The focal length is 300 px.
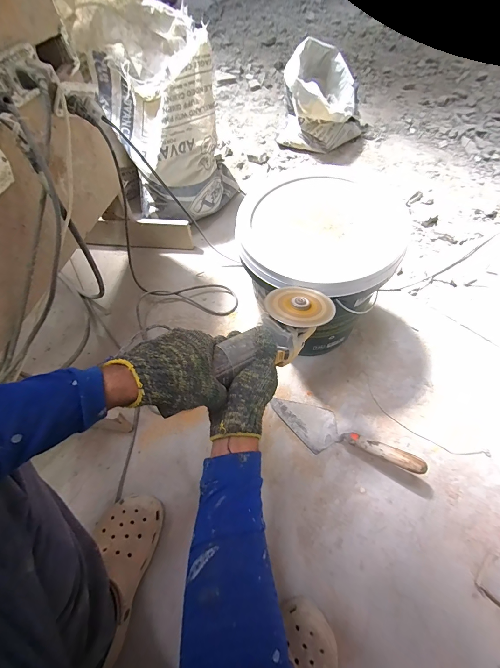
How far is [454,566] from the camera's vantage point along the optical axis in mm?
534

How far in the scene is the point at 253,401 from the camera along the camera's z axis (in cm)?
36.6

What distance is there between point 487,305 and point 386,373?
361 millimetres

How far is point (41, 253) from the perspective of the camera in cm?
56.1

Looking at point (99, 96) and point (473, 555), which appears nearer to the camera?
point (473, 555)

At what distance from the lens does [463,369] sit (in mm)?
718

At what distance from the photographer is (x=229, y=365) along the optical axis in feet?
1.24

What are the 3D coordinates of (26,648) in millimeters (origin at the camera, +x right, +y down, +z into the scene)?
(-206, 290, 274)

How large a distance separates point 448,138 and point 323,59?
1.977ft

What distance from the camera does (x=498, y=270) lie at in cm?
84.5

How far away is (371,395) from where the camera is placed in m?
0.70

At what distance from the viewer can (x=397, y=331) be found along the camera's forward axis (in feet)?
2.53

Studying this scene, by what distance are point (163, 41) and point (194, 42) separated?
12.8 cm

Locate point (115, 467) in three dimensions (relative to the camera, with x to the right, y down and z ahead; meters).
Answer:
(-0.300, 0.299, 0.663)

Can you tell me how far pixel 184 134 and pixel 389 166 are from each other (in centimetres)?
82.3

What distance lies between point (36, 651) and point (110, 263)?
0.92 meters

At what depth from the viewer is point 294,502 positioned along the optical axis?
609mm

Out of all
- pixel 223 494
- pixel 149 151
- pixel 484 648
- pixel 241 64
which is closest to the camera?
pixel 223 494

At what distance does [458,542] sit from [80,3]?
1436 mm

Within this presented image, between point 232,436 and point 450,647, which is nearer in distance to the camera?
point 232,436

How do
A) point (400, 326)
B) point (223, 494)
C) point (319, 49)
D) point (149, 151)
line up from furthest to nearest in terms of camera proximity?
1. point (319, 49)
2. point (149, 151)
3. point (400, 326)
4. point (223, 494)

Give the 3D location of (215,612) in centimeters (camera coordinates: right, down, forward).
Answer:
(-3.3, 26.5, 28.3)

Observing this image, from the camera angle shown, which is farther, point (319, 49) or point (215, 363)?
point (319, 49)
